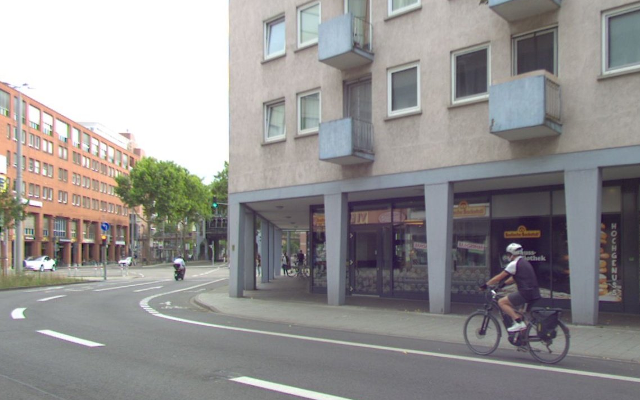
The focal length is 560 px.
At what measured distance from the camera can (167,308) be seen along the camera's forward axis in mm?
17789

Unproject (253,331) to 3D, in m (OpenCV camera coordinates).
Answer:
(-1.37, 2.68, 11.77)

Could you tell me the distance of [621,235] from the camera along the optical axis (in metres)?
13.9

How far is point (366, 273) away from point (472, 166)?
786cm

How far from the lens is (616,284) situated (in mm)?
13896

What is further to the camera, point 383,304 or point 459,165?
point 383,304

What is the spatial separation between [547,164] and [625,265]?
384cm

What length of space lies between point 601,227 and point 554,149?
1979mm

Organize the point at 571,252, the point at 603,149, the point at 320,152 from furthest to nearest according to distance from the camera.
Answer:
the point at 320,152 → the point at 571,252 → the point at 603,149

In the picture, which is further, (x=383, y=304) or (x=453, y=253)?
(x=383, y=304)

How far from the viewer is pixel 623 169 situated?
42.0 feet

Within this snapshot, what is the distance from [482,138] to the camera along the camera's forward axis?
1373 centimetres

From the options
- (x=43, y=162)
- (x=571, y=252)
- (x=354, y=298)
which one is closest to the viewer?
(x=571, y=252)

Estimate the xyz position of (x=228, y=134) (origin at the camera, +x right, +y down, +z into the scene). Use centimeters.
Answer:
(-329, -230, 2122)

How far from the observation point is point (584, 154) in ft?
39.1

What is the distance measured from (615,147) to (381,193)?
8090 millimetres

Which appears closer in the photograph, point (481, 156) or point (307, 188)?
point (481, 156)

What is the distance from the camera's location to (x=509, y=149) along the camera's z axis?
13.2 meters

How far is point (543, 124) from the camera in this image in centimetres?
1183

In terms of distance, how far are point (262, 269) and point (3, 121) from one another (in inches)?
2181

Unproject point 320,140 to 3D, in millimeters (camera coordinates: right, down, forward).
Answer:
(55, -1661, 16435)

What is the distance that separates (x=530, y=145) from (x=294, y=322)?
23.0 ft

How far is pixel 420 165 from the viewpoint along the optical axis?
15.0 meters
